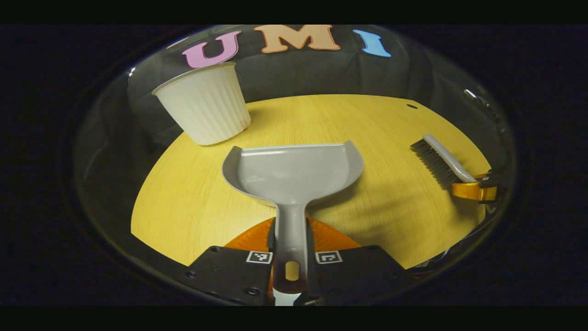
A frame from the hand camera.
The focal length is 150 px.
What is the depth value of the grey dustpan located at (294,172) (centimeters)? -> 19 cm
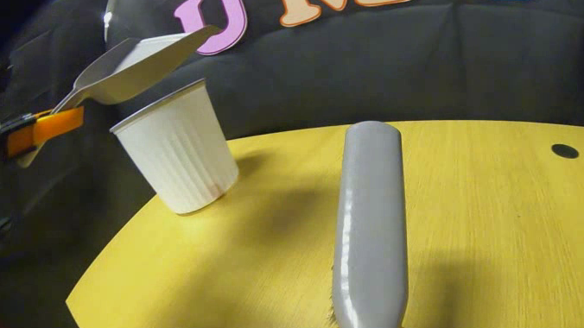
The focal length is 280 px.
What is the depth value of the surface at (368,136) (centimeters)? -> 14 cm
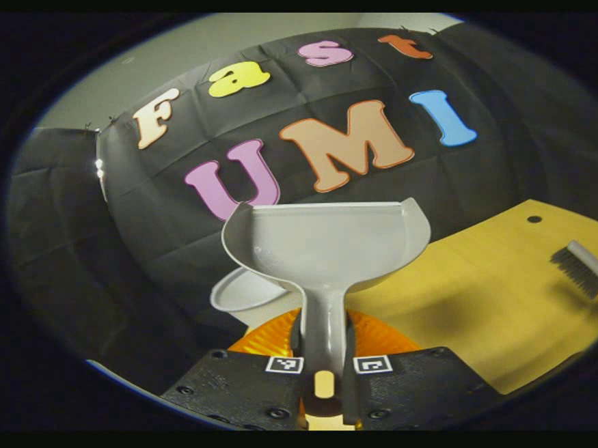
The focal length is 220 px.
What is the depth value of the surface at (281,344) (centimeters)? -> 8 cm
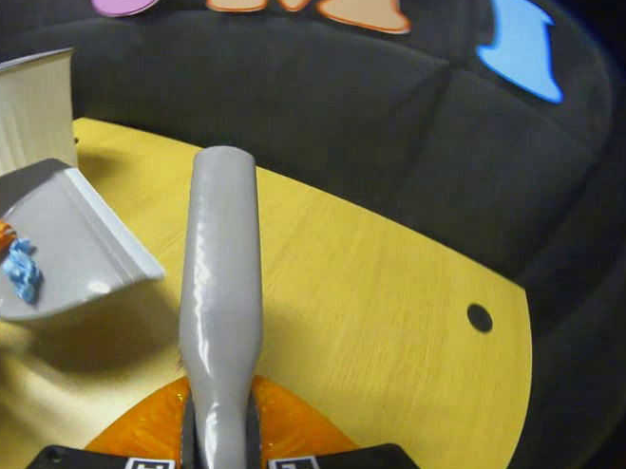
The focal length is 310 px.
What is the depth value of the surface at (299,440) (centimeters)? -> 8 cm
